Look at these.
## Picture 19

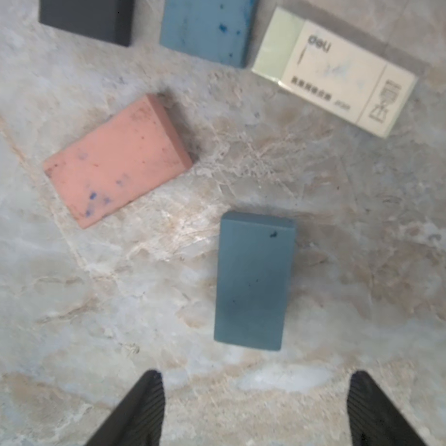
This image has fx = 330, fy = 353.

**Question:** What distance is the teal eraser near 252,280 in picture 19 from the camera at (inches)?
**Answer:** approx. 4.4 inches

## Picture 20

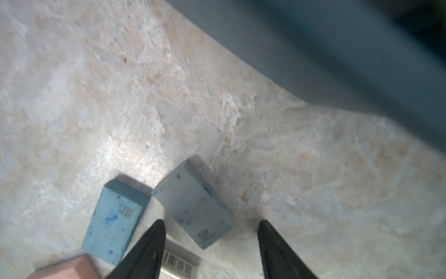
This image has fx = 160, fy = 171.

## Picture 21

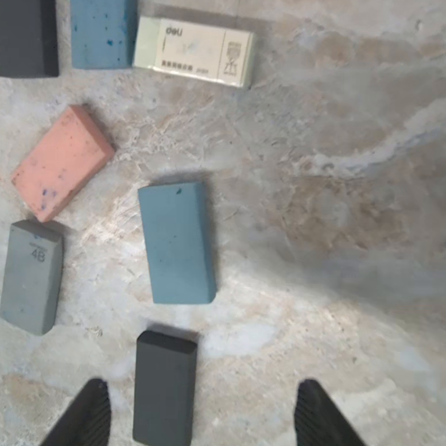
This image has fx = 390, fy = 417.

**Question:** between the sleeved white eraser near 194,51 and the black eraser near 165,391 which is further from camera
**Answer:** the black eraser

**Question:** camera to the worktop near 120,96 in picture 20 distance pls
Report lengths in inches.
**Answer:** approx. 3.4 inches

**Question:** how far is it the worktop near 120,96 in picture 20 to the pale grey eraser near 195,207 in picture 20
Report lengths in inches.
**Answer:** approx. 2.7 inches

